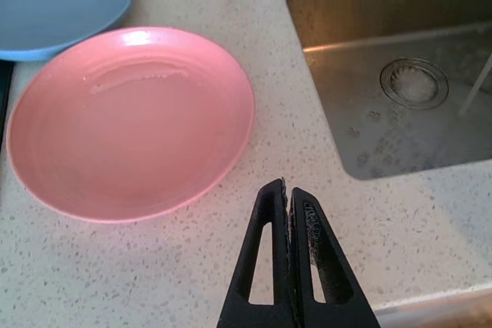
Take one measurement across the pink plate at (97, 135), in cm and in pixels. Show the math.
Actual span: about 20.3 cm
Opposite edges: (12, 164), (251, 85)
Span in pixels = sqrt((251 - 12)^2 + (164 - 85)^2) = 252 px
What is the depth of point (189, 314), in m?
0.26
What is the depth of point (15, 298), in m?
0.27
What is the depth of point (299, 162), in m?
0.30
